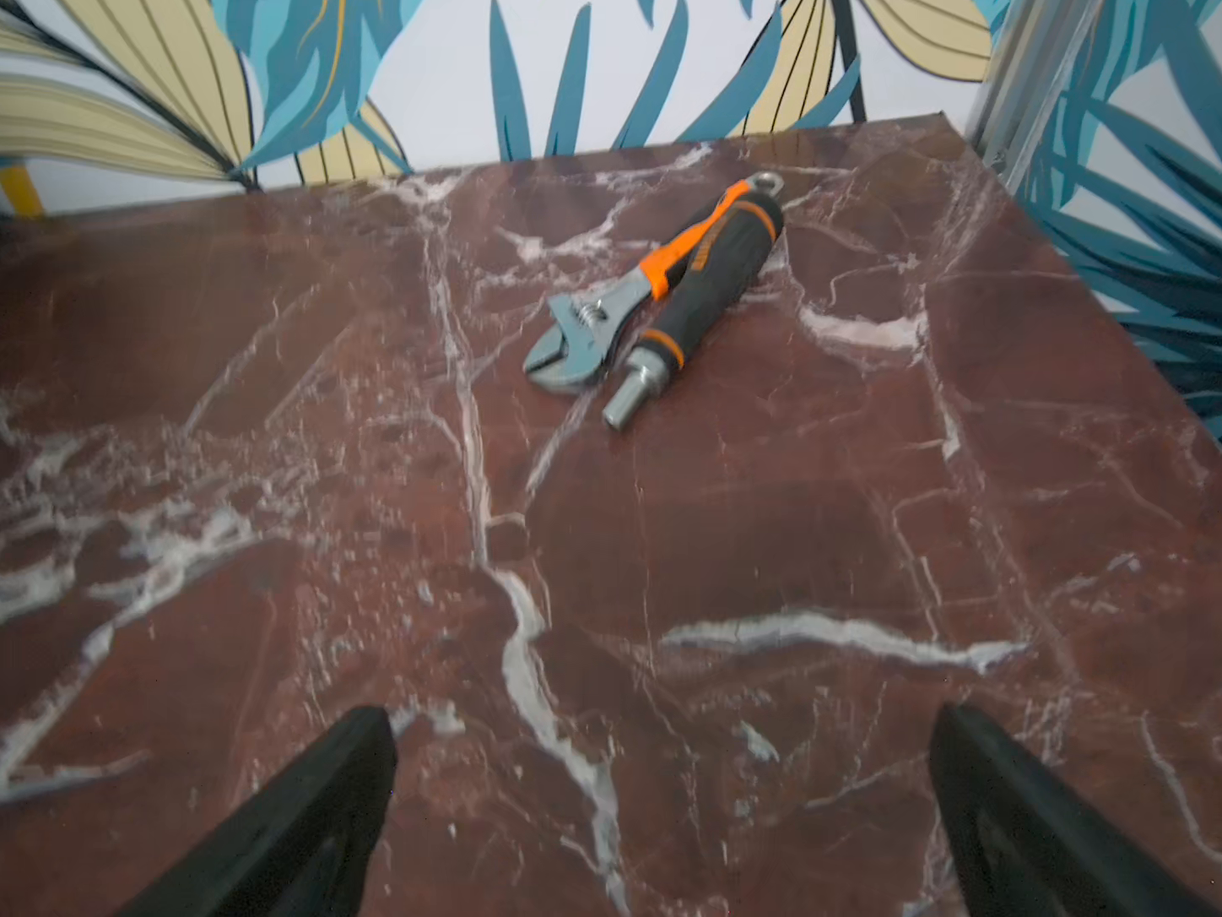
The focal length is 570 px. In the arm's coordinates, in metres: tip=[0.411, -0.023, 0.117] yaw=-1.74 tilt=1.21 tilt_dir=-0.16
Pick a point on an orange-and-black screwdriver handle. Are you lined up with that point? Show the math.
Orange-and-black screwdriver handle: pixel (710, 279)
Going straight down, the gripper lands at: (672, 847)
Gap right in the image ≈ 0.021 m
Gap up in the image ≈ 0.212 m
Image right, in the arm's axes = (cos(yaw), sin(yaw)) = (cos(-1.74), sin(-1.74)) = (-0.168, -0.986)
Image up, in the arm's axes = (-sin(yaw), cos(yaw)) = (0.986, -0.168)
Move = gap right × image right + gap up × image up = 0.021 × (-0.168, -0.986) + 0.212 × (0.986, -0.168) = (0.206, -0.056) m
Target = tip + move = (0.411, -0.023) + (0.206, -0.056) = (0.617, -0.079) m
Length of the move = √(0.206² + (-0.056)²) = 0.213 m
Lined up (within 0.02 m)? 0.213 ≥ 0.02, so no
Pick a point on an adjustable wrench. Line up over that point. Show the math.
Adjustable wrench: pixel (587, 332)
Going straight down, the gripper lands at: (672, 847)
Gap right in the image ≈ -0.041 m
Gap up in the image ≈ 0.194 m
Image right, in the arm's axes = (cos(yaw), sin(yaw)) = (cos(-1.74), sin(-1.74)) = (-0.168, -0.986)
Image up, in the arm's axes = (-sin(yaw), cos(yaw)) = (0.986, -0.168)
Move = gap right × image right + gap up × image up = -0.041 × (-0.168, -0.986) + 0.194 × (0.986, -0.168) = (0.198, 0.008) m
Target = tip + move = (0.411, -0.023) + (0.198, 0.008) = (0.609, -0.015) m
Length of the move = √(0.198² + 0.008²) = 0.198 m
Lined up already (within 0.02 m)? 0.198 ≥ 0.02, so no
